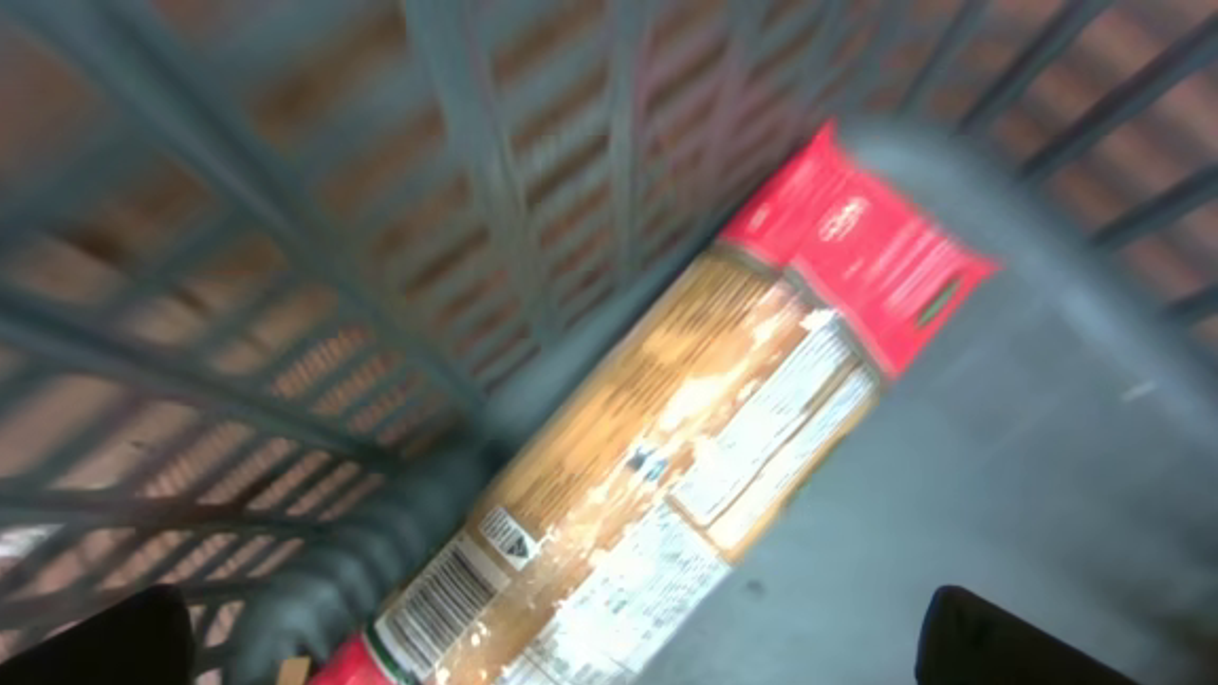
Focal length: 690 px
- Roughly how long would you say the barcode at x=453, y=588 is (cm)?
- 4.3 cm.
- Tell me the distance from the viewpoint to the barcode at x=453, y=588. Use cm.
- 22.3 cm.
